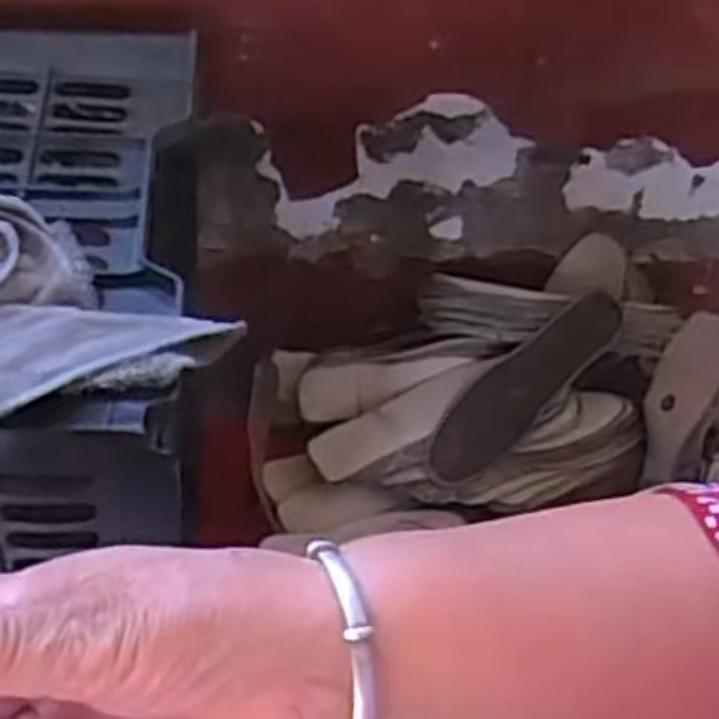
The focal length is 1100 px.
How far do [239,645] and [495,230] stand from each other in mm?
770

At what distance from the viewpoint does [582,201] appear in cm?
101.3

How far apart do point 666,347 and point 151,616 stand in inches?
31.51

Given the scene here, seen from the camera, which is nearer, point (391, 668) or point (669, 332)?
point (391, 668)

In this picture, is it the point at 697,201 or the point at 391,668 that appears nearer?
the point at 391,668

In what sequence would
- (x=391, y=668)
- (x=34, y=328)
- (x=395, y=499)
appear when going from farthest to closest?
(x=395, y=499) > (x=34, y=328) > (x=391, y=668)

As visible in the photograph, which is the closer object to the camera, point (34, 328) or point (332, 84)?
point (34, 328)

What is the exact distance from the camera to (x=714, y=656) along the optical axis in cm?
32.5

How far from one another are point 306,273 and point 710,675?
723 millimetres

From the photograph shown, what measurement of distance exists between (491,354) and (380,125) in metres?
0.24

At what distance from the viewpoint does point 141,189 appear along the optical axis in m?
0.58

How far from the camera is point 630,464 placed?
102.2cm

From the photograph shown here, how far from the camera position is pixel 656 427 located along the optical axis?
1004 millimetres

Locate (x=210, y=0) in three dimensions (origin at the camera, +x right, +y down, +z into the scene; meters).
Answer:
(-0.111, -0.267, 0.810)

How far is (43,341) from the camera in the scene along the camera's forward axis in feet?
1.50

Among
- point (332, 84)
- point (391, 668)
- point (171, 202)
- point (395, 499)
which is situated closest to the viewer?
point (391, 668)

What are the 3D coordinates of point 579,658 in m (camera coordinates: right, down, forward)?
(0.063, 0.086, 0.317)

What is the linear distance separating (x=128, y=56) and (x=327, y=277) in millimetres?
395

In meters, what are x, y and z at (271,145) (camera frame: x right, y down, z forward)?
(-0.073, -0.178, 0.905)

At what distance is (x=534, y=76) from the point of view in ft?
2.95

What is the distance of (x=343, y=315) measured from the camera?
1.05 m

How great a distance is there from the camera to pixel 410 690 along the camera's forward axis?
0.31m

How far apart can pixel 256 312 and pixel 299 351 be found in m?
0.06
